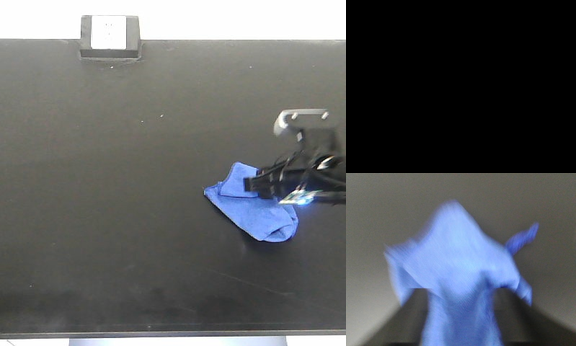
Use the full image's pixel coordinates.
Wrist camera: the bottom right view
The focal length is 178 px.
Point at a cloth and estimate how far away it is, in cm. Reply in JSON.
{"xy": [461, 281], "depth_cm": 18.8}
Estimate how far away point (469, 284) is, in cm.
18.6
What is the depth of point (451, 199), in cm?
23.8
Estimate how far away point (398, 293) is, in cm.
21.0
